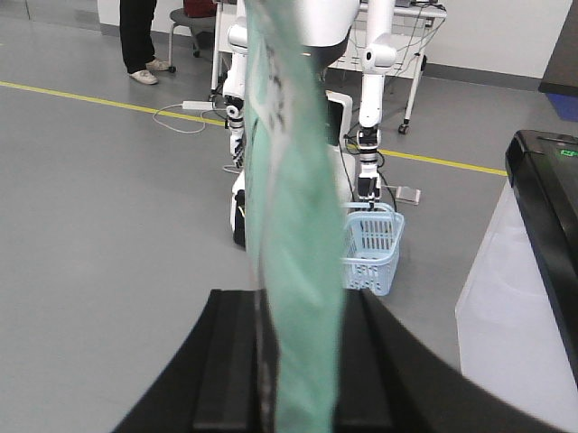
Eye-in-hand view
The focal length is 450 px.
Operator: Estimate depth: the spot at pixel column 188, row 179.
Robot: 2.28 m
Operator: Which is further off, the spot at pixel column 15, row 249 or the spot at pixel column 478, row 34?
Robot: the spot at pixel column 478, row 34
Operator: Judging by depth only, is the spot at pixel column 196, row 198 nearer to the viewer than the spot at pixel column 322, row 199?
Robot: no
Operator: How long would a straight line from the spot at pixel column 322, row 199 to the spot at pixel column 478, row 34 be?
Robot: 4.23 m
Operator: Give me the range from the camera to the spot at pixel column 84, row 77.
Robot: 3.37 m
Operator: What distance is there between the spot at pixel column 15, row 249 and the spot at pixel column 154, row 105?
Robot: 1.55 m
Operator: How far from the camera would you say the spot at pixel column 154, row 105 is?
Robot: 3.03 m
